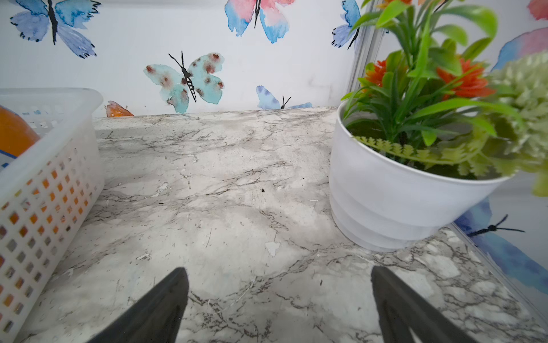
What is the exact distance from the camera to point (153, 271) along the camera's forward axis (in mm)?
176

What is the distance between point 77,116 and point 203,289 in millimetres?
178

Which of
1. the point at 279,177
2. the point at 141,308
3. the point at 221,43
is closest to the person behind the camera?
the point at 141,308

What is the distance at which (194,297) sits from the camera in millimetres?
163

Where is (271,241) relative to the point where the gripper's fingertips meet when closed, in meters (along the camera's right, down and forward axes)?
(-0.005, 0.019, 0.108)

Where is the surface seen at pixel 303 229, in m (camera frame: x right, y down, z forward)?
(0.032, 0.061, 0.216)

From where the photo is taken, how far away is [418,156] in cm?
12.1

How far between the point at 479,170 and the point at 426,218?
42 millimetres

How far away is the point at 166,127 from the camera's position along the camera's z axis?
361 millimetres

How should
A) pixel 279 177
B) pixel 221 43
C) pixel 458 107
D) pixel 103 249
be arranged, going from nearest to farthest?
1. pixel 458 107
2. pixel 103 249
3. pixel 279 177
4. pixel 221 43

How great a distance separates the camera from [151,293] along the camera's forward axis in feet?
0.25

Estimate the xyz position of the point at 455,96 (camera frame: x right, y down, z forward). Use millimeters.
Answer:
(109, -42, 116)

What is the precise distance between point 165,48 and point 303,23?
26.3 centimetres

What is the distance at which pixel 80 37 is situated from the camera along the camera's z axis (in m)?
0.32

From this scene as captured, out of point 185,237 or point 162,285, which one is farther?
point 185,237

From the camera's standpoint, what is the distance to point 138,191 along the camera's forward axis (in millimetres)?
245

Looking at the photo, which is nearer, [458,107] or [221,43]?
[458,107]

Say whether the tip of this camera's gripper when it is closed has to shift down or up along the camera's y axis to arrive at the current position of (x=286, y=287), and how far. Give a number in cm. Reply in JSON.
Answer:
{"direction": "down", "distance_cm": 4.7}

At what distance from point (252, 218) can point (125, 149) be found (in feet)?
0.80

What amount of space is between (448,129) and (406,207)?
5.5 cm

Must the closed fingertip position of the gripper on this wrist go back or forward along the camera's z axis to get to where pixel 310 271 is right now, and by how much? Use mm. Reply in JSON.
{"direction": "forward", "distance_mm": 87}

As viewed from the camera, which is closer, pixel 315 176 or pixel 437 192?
pixel 437 192

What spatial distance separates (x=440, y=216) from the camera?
135mm

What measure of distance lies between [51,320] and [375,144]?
272mm

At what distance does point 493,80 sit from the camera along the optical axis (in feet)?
0.38

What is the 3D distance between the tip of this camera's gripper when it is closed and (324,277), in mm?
105

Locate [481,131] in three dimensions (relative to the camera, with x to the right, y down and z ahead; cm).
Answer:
(11.3, -2.0, 10.5)
